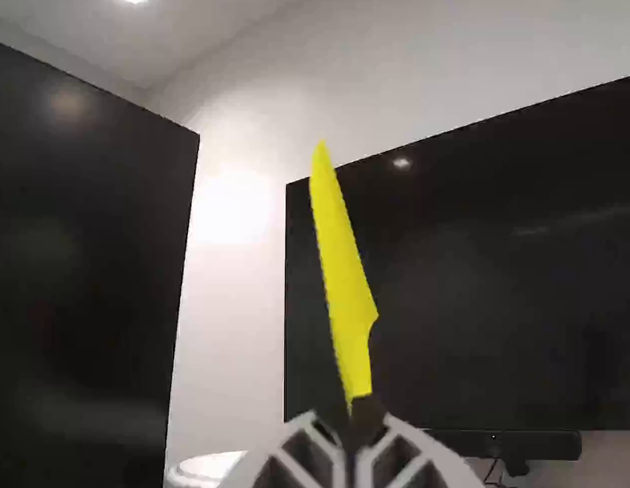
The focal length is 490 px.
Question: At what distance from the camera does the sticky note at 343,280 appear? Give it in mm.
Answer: 140

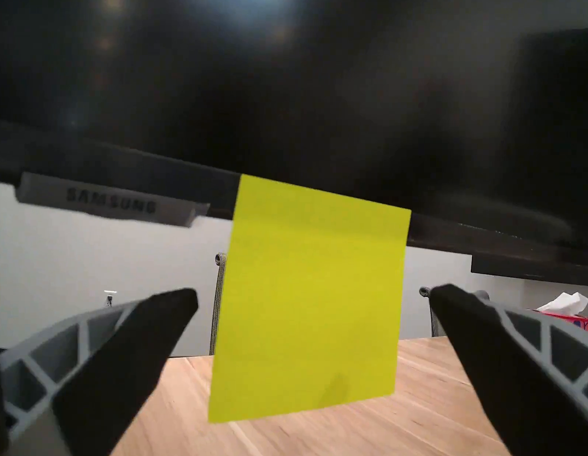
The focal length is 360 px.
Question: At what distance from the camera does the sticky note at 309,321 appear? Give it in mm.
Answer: 123

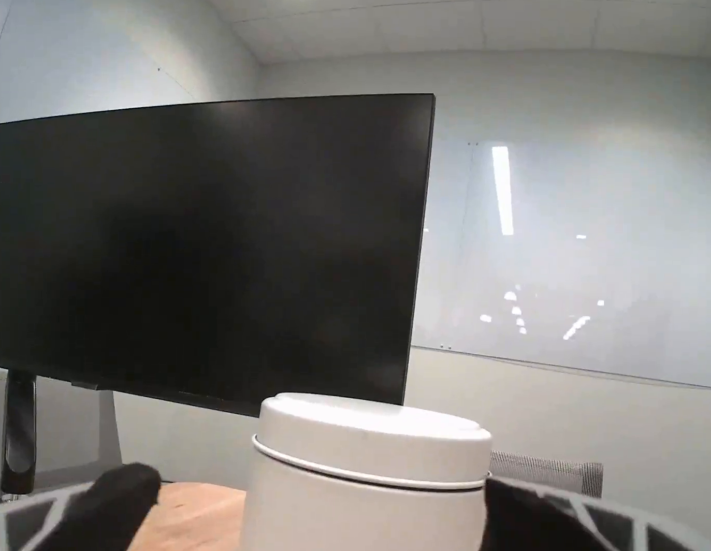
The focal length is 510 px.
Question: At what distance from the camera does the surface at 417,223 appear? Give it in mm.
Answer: 503

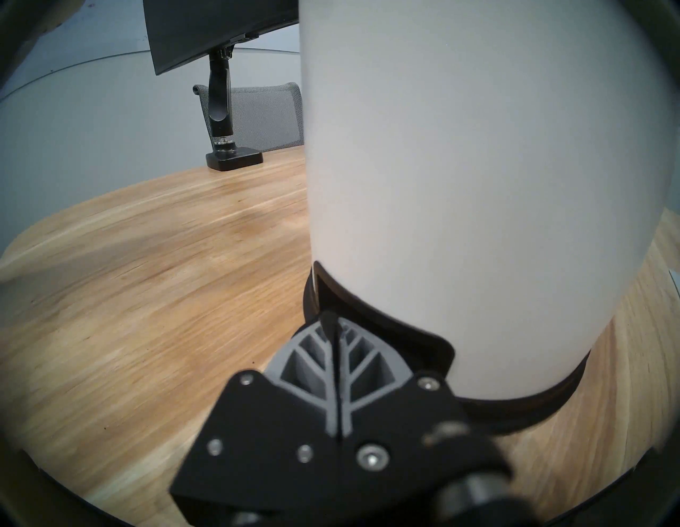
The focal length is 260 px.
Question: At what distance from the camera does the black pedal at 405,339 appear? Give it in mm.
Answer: 87

